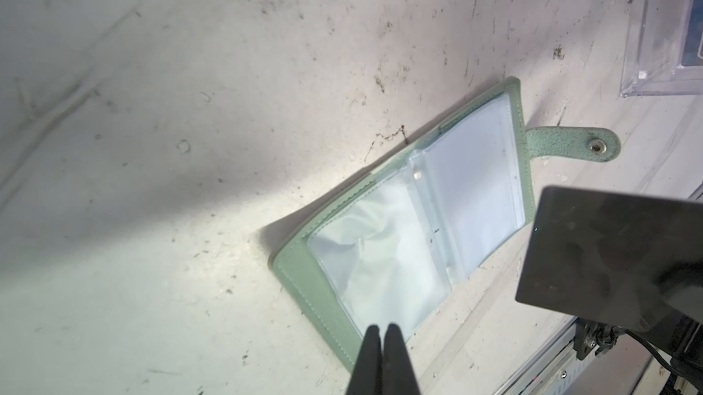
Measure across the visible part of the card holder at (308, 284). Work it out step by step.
Physical size ≈ 16.4 cm
Opposite edges: (310, 320), (529, 128)
Size in pixels = sqrt((529 - 310)^2 + (320 - 128)^2) = 291 px
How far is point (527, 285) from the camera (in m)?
0.127
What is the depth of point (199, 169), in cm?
10.4
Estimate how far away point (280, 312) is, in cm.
13.7
